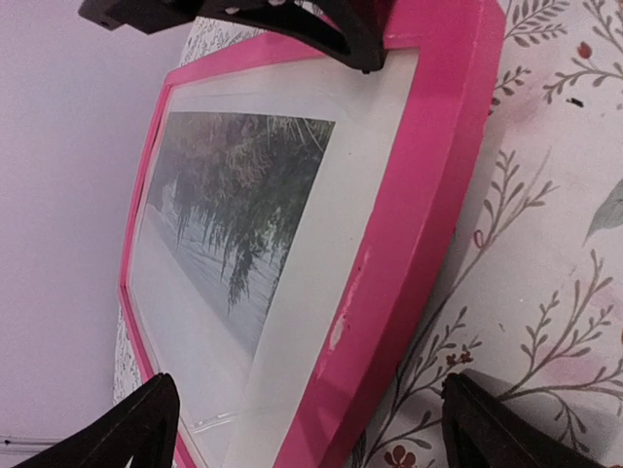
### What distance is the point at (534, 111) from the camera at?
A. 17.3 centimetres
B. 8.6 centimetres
B

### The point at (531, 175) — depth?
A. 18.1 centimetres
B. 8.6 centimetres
B

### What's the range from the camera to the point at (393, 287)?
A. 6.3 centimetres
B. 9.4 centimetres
B

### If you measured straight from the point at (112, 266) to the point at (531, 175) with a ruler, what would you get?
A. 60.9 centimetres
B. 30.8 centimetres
A

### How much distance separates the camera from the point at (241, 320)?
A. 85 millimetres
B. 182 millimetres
B

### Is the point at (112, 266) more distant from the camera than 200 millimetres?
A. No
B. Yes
B

